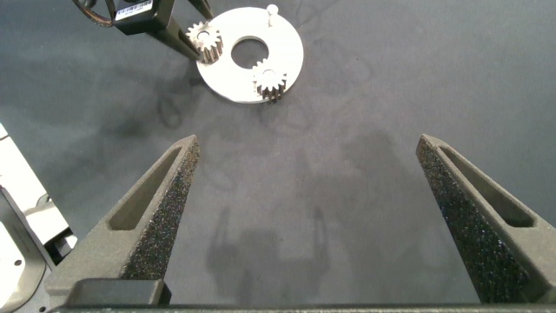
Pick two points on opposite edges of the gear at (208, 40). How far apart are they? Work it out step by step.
Actual size ≈ 3.3 cm
Opposite edges: (196, 48), (220, 33)
Size in the image = √((220 − 196)² + (48 − 33)²) = 28 px
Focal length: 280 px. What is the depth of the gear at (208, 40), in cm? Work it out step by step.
Distance = focal length × actual size / size in the image = 280 × 3.3 / 28 = 33.0 cm
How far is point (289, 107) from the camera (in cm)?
35.5
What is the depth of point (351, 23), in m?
0.389
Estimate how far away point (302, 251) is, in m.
0.314
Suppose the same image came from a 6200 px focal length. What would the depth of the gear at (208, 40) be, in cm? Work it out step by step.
Distance = focal length × actual size / size in the image = 6200 × 3.3 / 28 = 730.7 cm
